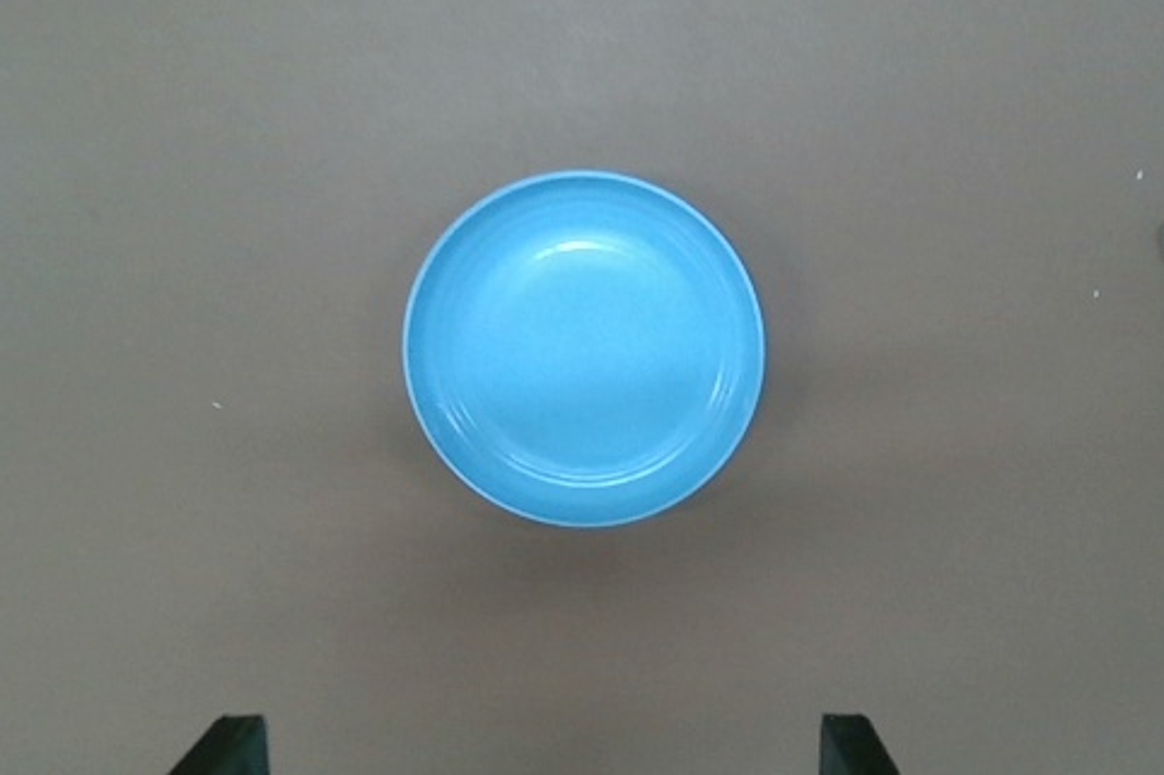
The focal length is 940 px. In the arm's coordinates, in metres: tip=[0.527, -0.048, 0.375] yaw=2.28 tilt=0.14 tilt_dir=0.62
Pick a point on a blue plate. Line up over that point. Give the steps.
Blue plate: at (585, 334)
Spot straight below the gripper: (596, 344)
Offset right in the image: about -0.005 m
Offset up in the image: about 0.006 m
Image right, in the arm's axes = (cos(yaw), sin(yaw)) = (cos(2.28), sin(2.28)) = (-0.651, 0.759)
Image up, in the arm's axes = (-sin(yaw), cos(yaw)) = (-0.759, -0.651)
Move = offset right * image right + offset up * image up = -0.005 * (-0.651, 0.759) + 0.006 * (-0.759, -0.651) = (-0.001, -0.008) m
Goal = tip + move = (0.527, -0.048) + (-0.001, -0.008) = (0.526, -0.056) m
Length of the move = sqrt((-0.001)^2 + (-0.008)^2) = 0.008 m
Lined up before moving (within 0.02 m)? 0.008 < 0.02, so yes
